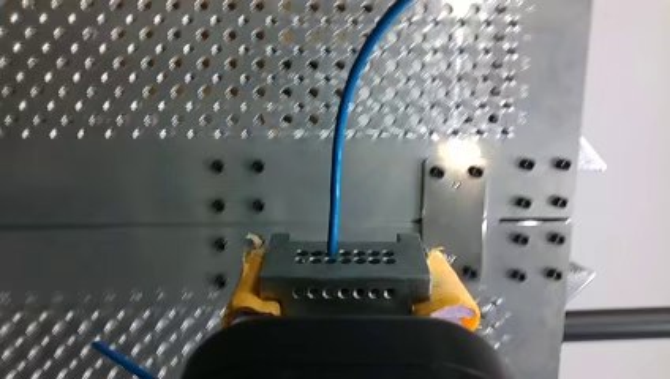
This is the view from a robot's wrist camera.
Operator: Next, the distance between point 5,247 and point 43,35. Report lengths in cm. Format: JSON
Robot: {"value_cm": 16.1}
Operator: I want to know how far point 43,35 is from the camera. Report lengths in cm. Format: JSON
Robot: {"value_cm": 34.1}
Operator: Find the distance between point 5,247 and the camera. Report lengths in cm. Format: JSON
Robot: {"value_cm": 36.4}
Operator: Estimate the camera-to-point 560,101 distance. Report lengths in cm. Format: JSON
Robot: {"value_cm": 37.2}
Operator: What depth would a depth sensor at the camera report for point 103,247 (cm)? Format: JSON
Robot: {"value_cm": 36.9}
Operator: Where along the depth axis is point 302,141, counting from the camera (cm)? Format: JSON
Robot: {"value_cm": 36.5}
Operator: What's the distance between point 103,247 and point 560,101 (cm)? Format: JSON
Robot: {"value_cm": 37.2}
